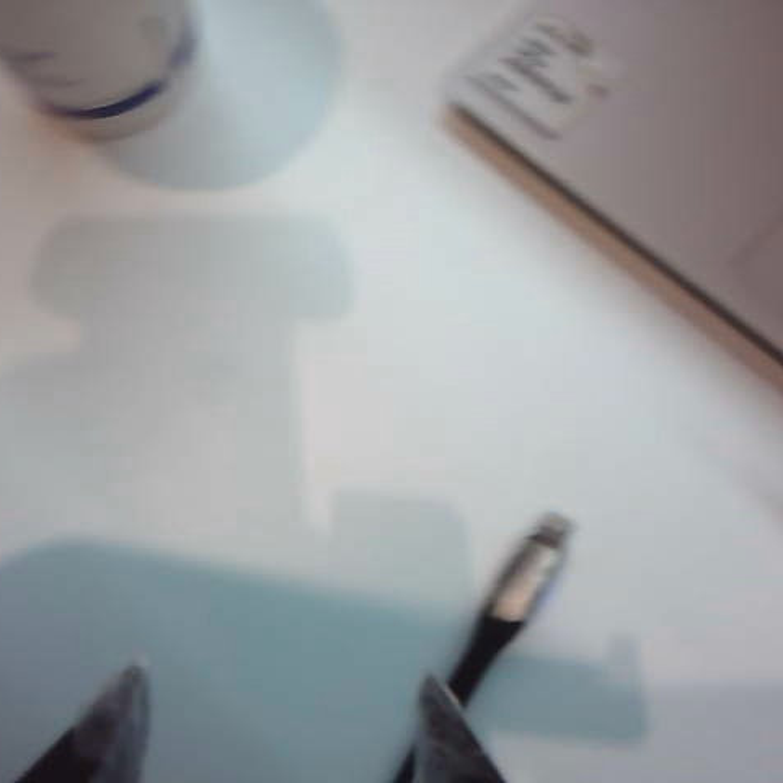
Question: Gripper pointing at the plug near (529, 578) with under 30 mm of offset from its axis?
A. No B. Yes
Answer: A

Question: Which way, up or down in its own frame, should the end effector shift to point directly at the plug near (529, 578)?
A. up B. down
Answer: B

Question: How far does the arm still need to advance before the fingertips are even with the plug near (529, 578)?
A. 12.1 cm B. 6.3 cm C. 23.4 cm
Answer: B

